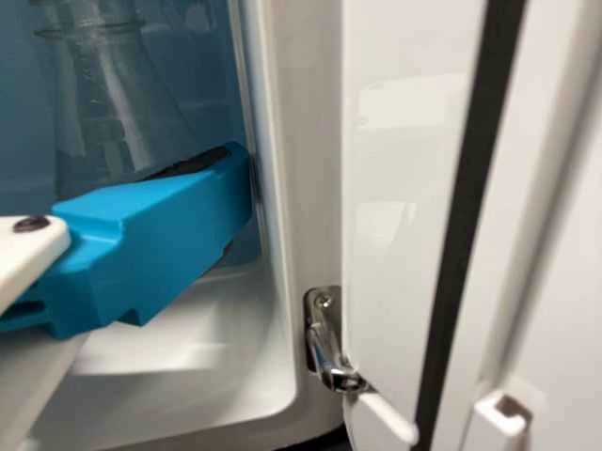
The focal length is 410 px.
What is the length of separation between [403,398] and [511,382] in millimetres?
30

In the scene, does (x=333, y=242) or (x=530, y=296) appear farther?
(x=333, y=242)

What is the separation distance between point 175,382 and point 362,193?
0.11 metres

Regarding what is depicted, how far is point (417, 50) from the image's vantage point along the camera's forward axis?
0.06 meters

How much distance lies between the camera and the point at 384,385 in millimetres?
102

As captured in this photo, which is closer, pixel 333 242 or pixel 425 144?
pixel 425 144

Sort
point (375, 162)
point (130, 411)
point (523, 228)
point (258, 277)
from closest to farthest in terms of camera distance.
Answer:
point (523, 228)
point (375, 162)
point (130, 411)
point (258, 277)

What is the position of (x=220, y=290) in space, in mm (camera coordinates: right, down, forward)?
(-36, 30, 191)

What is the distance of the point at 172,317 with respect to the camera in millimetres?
179

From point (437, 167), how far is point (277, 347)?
113 millimetres

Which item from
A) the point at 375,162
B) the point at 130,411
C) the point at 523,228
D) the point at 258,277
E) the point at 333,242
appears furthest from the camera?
the point at 258,277

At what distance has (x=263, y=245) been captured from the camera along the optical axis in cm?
19.4

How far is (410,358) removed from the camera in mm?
90

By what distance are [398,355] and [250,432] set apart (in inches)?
2.90

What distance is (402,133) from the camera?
0.233ft

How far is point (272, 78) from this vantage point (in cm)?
8.6

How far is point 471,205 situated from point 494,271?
0.01 m

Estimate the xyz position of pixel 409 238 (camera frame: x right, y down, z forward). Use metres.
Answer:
(0.021, 0.002, 0.078)

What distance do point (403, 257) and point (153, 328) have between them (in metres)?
0.13

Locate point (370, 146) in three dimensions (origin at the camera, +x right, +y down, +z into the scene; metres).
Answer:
(0.014, -0.016, 0.080)

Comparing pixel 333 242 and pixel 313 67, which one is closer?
pixel 313 67

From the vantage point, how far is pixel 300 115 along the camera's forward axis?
8.9 centimetres

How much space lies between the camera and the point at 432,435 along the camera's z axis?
91 mm
